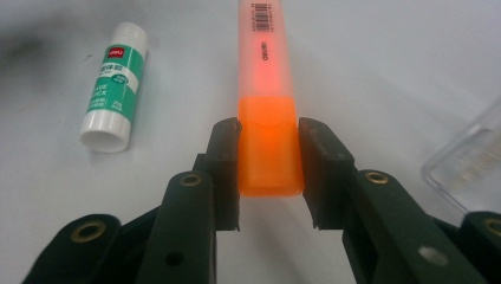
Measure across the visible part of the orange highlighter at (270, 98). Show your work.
Physical size: about 2.0 cm
Edges: (239, 98), (292, 98)
Apparent size = 292 - 239 = 53 px
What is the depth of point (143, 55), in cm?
18.8
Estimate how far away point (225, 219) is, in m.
0.081
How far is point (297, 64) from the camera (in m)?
0.193
